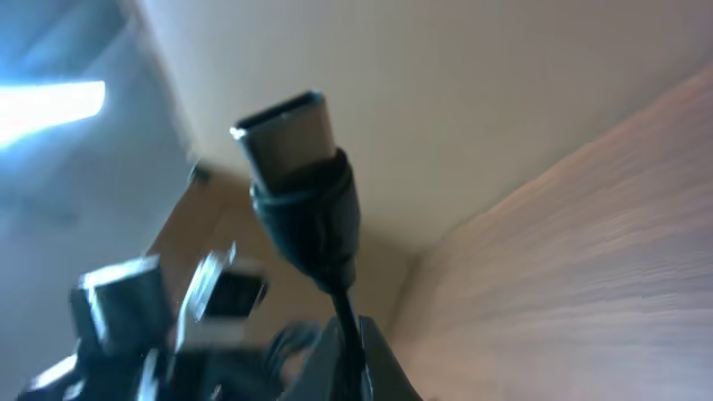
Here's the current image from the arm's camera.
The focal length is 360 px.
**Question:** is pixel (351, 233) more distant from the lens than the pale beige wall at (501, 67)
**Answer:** No.

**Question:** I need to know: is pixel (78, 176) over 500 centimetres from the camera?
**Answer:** No.

